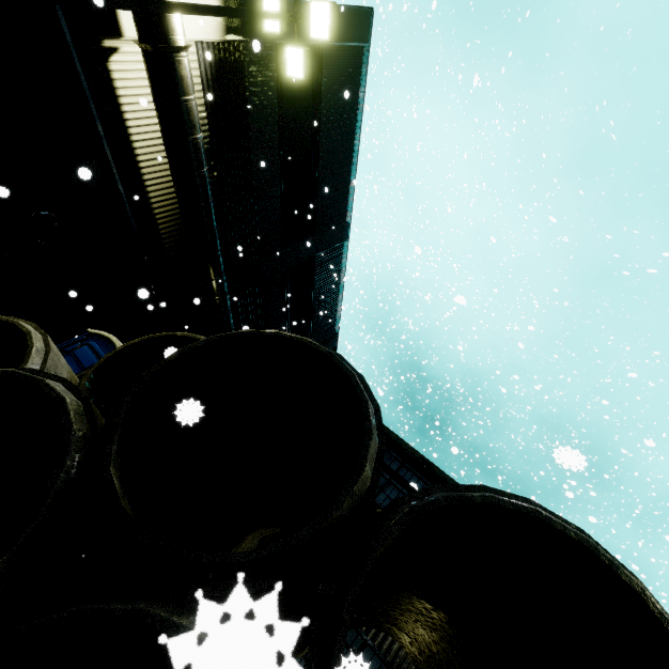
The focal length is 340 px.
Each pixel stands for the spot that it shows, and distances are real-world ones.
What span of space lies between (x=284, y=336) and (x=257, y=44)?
534 centimetres

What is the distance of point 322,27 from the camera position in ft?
26.6

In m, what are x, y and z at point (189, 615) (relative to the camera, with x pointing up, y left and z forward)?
(-1.42, 0.73, 1.75)

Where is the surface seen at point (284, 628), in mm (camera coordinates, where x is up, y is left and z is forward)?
(-348, 59, 408)

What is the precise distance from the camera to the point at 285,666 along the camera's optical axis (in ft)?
1.27

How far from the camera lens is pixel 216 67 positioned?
954 centimetres

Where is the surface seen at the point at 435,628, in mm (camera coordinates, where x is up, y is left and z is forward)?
(-3697, -1268, 4330)

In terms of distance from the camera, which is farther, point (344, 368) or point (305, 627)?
point (305, 627)

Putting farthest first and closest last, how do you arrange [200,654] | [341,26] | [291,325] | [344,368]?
[291,325] > [341,26] > [344,368] > [200,654]

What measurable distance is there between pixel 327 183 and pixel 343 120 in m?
2.48

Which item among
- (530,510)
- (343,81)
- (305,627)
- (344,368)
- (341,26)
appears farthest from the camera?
(343,81)

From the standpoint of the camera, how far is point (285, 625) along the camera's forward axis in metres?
0.41

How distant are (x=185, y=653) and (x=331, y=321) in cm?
2144

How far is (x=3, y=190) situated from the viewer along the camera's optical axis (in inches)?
195

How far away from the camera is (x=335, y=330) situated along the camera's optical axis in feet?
74.7

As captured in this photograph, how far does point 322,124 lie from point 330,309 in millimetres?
10161

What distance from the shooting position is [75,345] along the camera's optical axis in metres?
7.41

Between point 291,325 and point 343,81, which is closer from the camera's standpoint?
point 343,81

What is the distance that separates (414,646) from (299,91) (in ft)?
49.5

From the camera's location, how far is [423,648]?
4936 mm

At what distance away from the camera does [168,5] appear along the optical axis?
654 centimetres

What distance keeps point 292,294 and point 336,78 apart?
922 centimetres

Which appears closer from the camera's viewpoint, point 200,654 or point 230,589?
point 200,654
